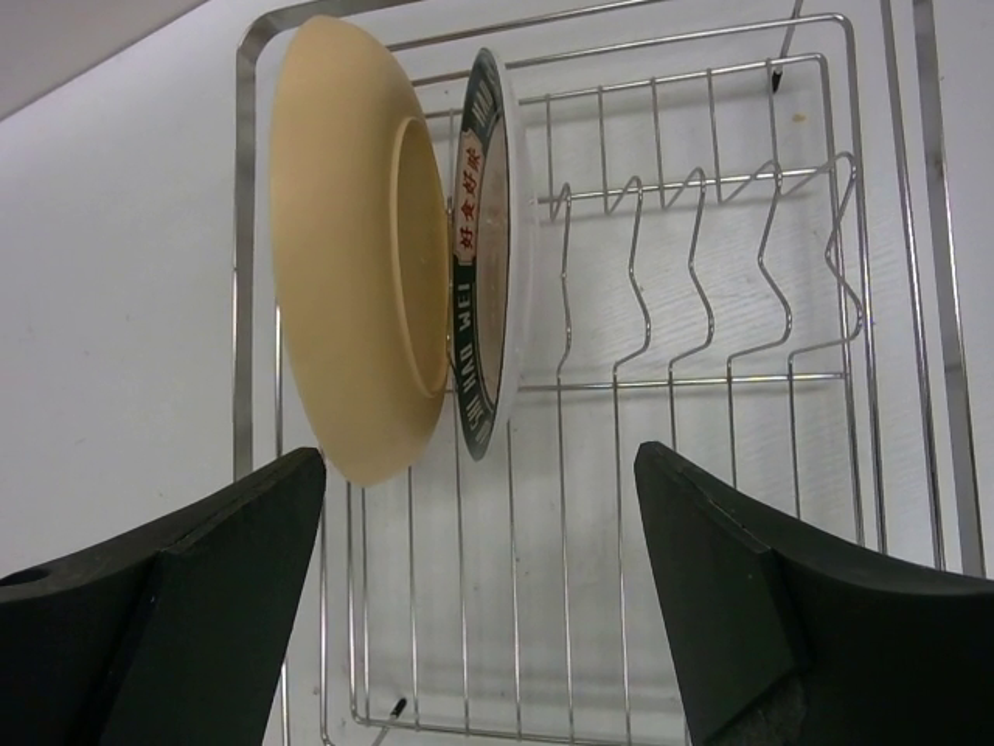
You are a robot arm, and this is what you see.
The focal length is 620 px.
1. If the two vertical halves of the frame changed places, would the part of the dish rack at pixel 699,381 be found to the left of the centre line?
yes
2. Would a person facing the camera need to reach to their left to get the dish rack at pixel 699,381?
yes
